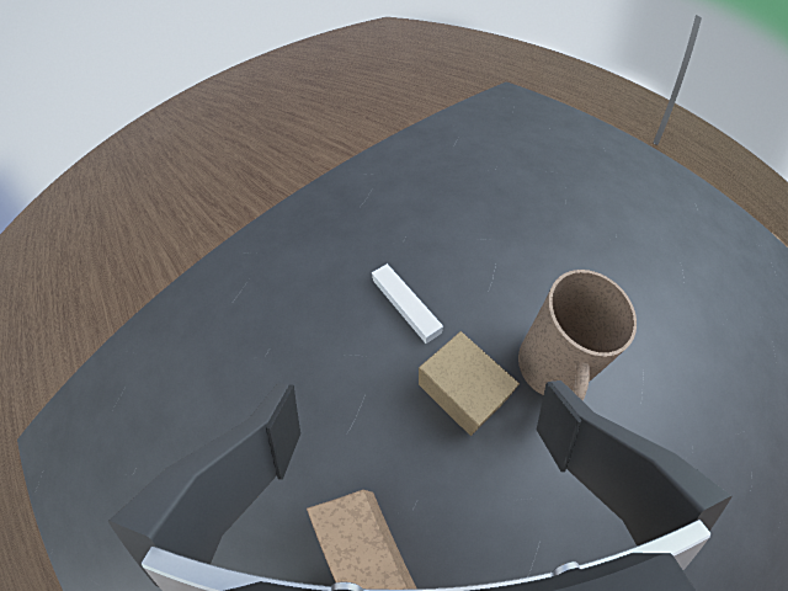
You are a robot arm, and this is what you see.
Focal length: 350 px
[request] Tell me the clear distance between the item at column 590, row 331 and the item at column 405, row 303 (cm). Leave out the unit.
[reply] 7.6
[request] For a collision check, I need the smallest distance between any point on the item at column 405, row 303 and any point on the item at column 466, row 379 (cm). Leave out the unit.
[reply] 2.3
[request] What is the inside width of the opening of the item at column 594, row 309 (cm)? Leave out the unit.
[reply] 7.0
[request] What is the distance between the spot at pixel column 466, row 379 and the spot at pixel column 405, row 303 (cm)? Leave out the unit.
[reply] 10.4
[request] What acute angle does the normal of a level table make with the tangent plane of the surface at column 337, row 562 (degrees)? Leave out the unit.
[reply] 90
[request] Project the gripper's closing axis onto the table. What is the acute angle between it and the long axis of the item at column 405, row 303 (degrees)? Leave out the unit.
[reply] 55
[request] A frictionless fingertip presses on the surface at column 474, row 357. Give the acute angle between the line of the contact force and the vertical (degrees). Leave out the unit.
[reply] 0
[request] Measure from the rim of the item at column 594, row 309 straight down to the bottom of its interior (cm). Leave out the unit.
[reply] 8.8
